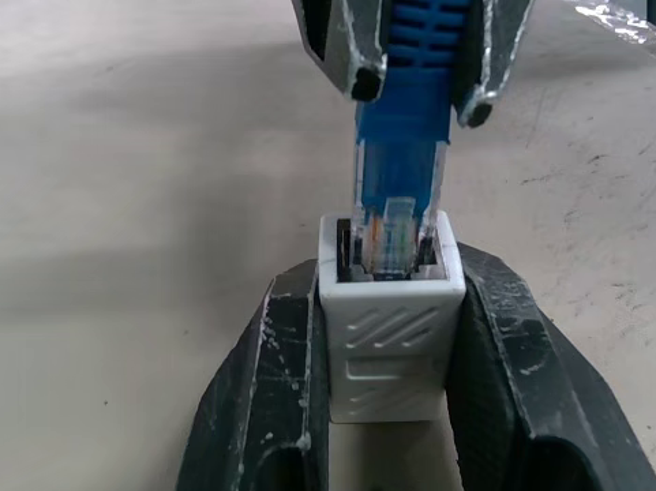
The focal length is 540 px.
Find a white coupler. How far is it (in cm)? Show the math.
Position in the image: (389, 344)
Endpoints: (325, 320), (459, 315)
Apparent size = sqrt((459 - 325)^2 + (320 - 315)^2) = 134 px
Actual size ≈ 1.9 cm
Distance = focal length * actual size / apparent size = 540 * 1.9 / 134 = 7.7 cm
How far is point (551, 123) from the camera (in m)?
0.17
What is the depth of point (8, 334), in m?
0.11
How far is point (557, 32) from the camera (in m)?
0.22
